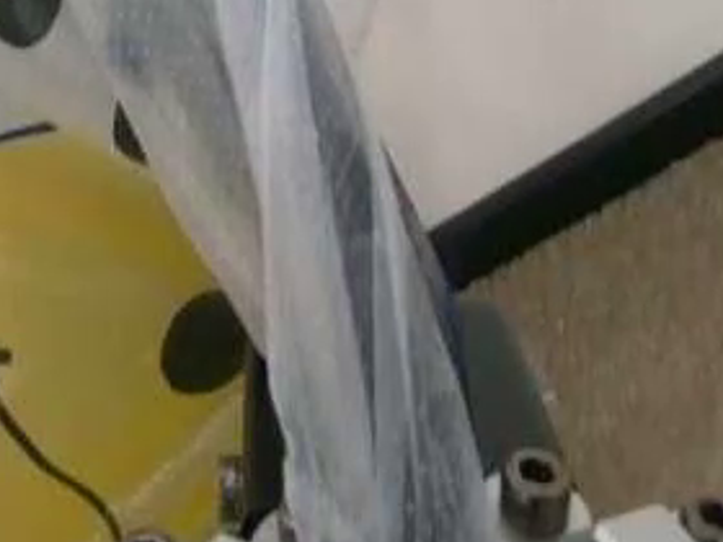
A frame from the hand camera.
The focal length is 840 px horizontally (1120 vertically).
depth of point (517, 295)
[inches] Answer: Approximately 22.5 inches.
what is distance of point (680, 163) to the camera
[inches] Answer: About 22.5 inches from the camera.
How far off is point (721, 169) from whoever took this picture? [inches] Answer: 22.1 inches, roughly.
